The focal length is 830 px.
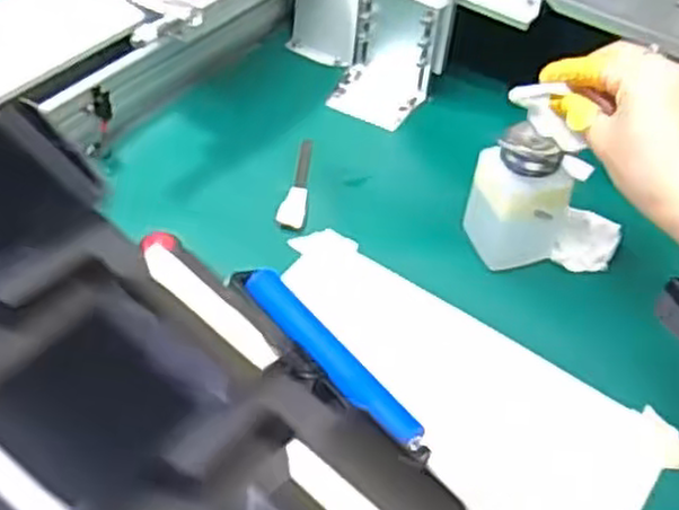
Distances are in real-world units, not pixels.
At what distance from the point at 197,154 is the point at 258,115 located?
0.072m

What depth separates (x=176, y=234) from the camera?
0.623 m

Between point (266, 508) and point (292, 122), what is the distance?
1.413 ft

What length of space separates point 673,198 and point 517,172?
0.443 ft

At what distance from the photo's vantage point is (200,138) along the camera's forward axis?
27.47 inches

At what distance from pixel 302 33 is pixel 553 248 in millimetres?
332

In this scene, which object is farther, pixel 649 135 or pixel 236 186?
pixel 236 186

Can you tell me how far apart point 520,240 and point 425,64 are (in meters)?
0.207

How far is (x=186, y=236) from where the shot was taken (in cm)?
62.3

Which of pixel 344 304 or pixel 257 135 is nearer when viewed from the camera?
pixel 344 304

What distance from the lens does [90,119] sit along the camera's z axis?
0.648 m

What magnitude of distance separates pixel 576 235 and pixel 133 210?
33.5 centimetres

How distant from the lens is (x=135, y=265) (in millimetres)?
415

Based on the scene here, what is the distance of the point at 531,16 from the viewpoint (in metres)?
0.669

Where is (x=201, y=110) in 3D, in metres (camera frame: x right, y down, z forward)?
(-0.120, -0.126, 0.719)

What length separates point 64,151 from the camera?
1.360 feet

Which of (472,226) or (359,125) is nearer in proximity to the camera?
(472,226)

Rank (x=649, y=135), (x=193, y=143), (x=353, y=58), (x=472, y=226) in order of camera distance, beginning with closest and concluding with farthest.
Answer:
(x=649, y=135)
(x=472, y=226)
(x=193, y=143)
(x=353, y=58)

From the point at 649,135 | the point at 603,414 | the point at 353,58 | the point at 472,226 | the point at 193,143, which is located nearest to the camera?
the point at 649,135

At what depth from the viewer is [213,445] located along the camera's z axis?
0.361 meters

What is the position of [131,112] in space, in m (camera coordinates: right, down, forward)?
(-0.171, -0.118, 0.677)

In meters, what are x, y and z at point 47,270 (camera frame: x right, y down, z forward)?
(-0.139, 0.007, 0.391)

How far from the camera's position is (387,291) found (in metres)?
0.592
